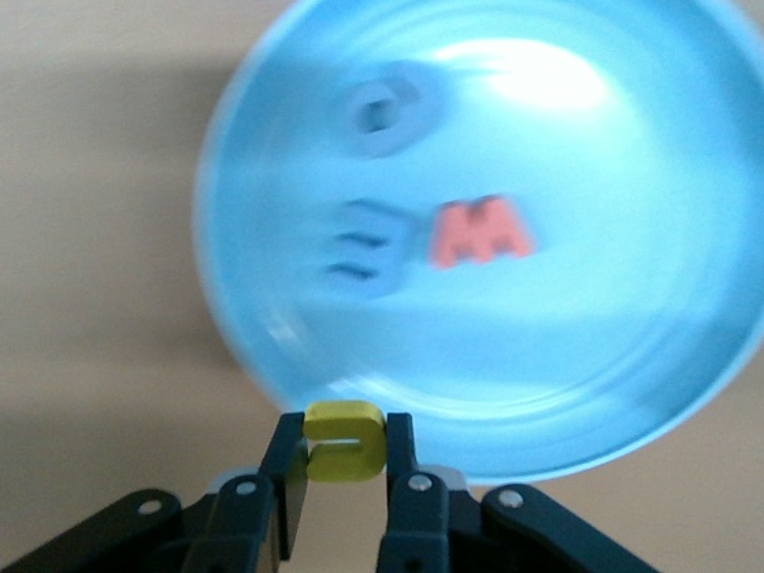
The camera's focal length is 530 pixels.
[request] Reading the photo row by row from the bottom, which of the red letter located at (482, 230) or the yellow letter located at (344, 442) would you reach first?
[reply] the yellow letter
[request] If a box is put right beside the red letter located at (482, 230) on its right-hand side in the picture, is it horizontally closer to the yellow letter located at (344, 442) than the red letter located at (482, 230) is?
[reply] no
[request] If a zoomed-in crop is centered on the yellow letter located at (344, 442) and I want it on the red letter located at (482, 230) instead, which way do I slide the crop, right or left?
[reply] right
